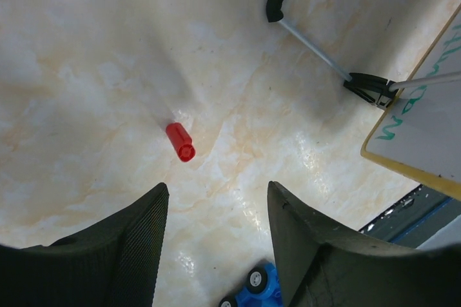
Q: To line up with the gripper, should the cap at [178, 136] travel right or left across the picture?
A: right
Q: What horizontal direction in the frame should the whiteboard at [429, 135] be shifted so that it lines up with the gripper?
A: left
